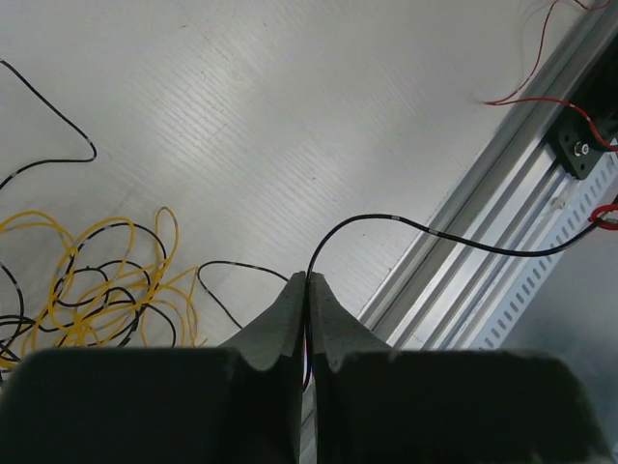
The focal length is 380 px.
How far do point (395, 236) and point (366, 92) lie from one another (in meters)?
0.113

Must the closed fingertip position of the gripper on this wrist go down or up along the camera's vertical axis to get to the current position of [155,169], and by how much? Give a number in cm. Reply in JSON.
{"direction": "up", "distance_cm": 5.8}

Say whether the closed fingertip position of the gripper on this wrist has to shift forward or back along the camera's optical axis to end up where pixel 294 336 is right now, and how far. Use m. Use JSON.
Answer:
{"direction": "back", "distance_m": 0.065}

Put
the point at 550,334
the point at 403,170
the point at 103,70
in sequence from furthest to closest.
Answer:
the point at 550,334 → the point at 403,170 → the point at 103,70

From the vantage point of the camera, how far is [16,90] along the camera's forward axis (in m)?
0.193

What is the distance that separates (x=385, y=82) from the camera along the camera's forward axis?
0.276 meters

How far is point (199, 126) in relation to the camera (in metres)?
0.231

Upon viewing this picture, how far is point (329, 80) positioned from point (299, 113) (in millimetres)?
32

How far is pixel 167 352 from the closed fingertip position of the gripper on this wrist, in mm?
116

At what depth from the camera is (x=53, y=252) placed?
0.213 m

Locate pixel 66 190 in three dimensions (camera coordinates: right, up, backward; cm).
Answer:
(-13.7, 2.6, -21.0)

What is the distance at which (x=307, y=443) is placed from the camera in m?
0.115

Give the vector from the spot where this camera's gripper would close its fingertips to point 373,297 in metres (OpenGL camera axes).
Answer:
(0.053, -0.031, -0.162)

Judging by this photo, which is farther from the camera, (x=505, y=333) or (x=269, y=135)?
(x=505, y=333)

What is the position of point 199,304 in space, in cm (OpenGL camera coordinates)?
(-7.5, -4.5, -25.3)

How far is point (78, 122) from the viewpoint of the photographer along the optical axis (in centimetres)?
20.6

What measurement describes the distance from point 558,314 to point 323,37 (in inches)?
15.12

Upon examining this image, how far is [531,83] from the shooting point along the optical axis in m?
0.334

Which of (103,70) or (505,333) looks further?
(505,333)

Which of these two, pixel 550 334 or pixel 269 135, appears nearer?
pixel 269 135

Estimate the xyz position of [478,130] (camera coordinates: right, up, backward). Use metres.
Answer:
(0.142, 0.091, -0.320)

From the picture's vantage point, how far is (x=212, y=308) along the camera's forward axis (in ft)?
0.845

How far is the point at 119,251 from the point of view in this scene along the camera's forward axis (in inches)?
8.93

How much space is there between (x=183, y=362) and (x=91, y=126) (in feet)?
0.723

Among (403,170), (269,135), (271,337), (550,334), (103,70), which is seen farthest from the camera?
(550,334)

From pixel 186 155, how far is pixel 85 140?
5.5 centimetres

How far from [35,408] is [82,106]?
22.0cm
